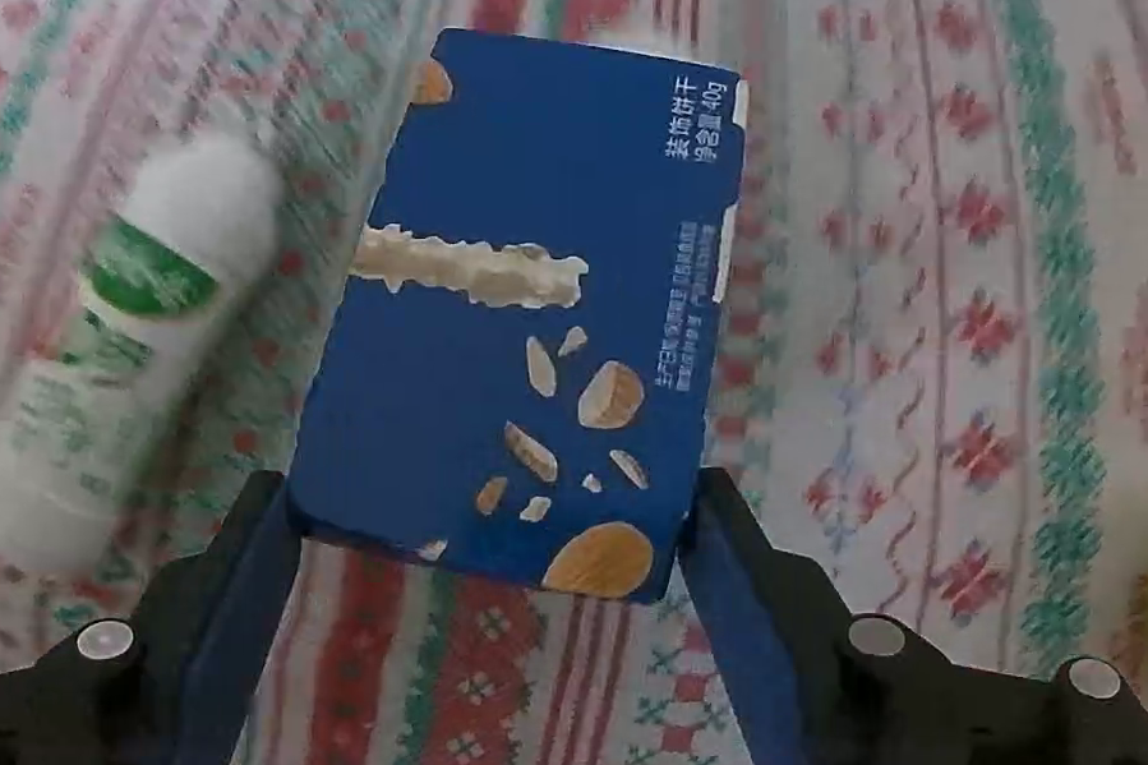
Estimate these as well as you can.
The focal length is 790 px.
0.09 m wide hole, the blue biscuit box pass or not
Yes.

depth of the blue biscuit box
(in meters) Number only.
0.108

